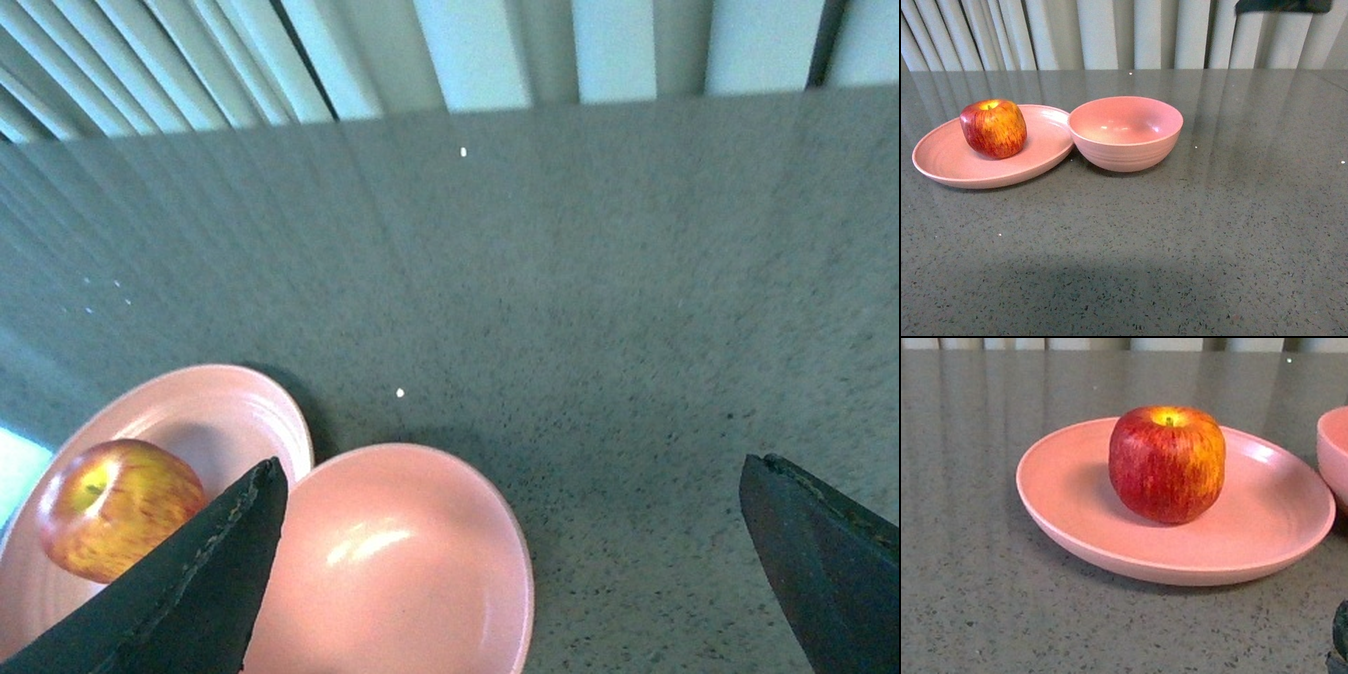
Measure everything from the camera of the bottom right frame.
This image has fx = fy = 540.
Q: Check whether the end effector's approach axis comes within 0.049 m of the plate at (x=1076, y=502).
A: No
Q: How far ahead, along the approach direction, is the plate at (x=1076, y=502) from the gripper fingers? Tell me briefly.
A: The plate at (x=1076, y=502) is 0.225 m ahead.
